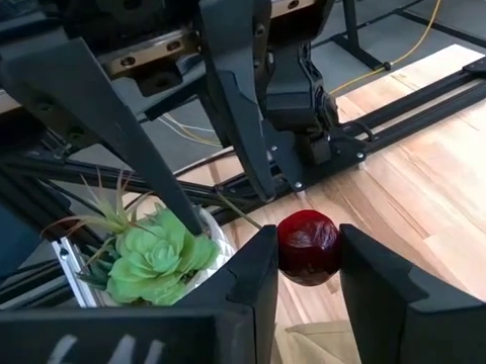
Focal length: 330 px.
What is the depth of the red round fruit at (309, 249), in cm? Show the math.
True span ~ 2.4 cm
Opposite edges: (307, 209), (311, 285)
Apparent span = sqrt((311 - 307)**2 + (285 - 209)**2) = 76 px
Depth = focal length * true span / apparent span = 330 * 2.4 / 76 = 10.4 cm
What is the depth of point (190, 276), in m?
0.30
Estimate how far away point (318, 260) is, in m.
0.10
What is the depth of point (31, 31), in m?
0.10
